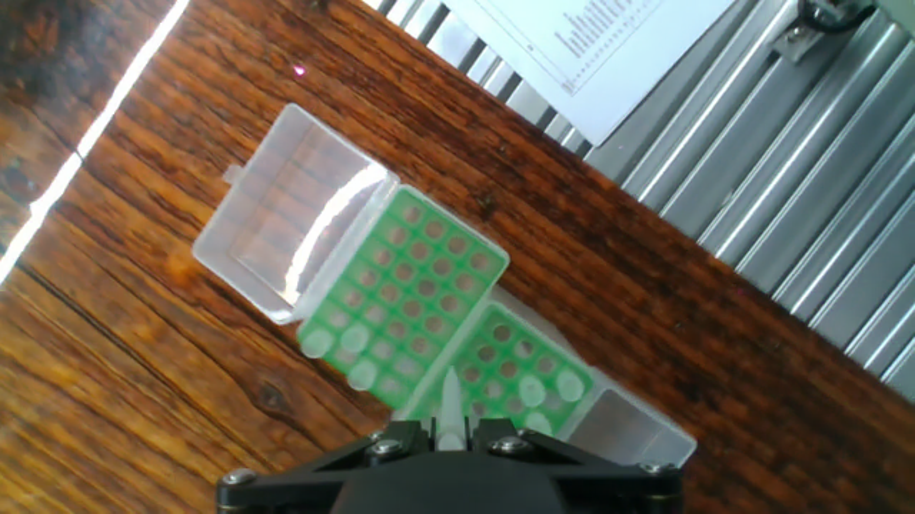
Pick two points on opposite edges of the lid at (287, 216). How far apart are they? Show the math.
True size: about 14.0 cm
Opposite edges: (236, 289), (343, 139)
Size in pixels = sqrt((343 - 236)^2 + (289 - 139)^2) = 184 px
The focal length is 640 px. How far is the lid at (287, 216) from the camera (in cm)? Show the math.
Distance from the camera = focal length * true size / size in pixels = 640 * 14.0 / 184 = 48.7 cm
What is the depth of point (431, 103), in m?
0.533
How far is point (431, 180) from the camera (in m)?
0.540
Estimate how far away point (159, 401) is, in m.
0.563
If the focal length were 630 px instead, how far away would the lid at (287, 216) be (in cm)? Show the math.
Distance from the camera = focal length * true size / size in pixels = 630 * 14.0 / 184 = 47.9 cm
